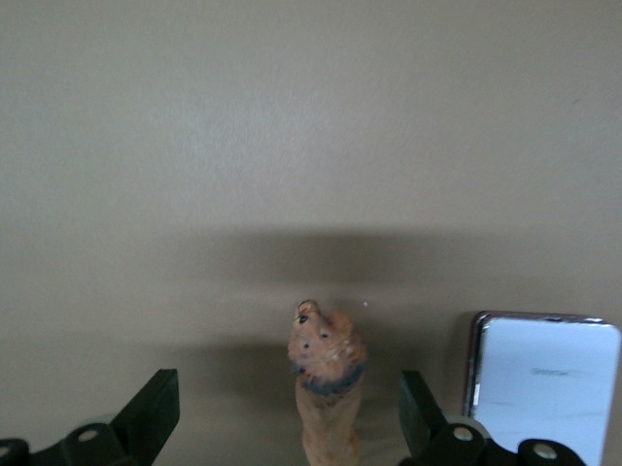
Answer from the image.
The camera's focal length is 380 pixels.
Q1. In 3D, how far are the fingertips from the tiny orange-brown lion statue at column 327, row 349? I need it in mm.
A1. It measures 28 millimetres.

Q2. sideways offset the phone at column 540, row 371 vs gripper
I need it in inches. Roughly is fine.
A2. That's 5 inches to the right.

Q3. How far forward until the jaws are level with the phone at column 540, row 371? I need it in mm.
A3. About 48 millimetres along the axis.

